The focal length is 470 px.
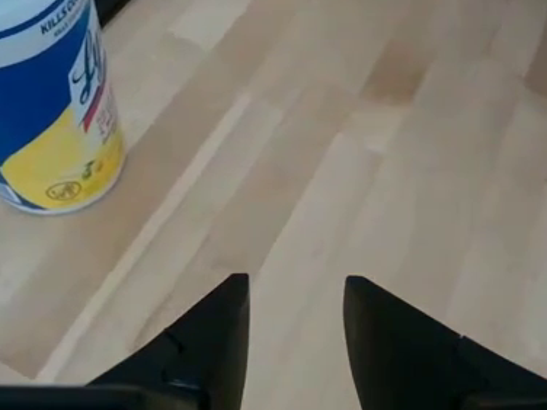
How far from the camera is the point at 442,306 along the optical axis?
1.213ft

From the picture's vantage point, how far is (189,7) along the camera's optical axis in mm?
469

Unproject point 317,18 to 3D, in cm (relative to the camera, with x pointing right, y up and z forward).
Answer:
(4.5, 19.2, 49.0)

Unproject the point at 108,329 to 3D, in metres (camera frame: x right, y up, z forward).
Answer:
(-0.116, -0.087, 0.321)

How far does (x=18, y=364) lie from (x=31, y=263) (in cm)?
7.0

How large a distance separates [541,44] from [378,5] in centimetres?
18.3

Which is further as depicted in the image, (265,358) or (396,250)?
(396,250)

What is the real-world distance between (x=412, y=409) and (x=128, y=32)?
44.8 cm

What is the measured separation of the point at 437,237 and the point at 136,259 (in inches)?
9.59

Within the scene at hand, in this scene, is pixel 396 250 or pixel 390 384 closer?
pixel 390 384

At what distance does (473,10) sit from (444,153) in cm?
20.4

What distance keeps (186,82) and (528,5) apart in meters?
0.41

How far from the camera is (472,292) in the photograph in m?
0.38

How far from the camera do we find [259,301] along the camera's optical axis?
348 millimetres

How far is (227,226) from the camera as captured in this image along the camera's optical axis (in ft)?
1.22

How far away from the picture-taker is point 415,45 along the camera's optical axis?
494 millimetres

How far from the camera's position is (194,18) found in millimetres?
463

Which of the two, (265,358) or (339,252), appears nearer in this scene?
(265,358)

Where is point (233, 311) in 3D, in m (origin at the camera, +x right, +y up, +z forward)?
(-0.007, -0.019, 0.083)

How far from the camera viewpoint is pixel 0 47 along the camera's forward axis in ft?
0.67

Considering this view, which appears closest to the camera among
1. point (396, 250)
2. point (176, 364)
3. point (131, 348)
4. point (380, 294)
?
point (176, 364)

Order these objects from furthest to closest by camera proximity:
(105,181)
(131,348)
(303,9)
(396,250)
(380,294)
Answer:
(303,9) > (396,250) > (105,181) > (131,348) > (380,294)

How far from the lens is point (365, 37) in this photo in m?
0.49
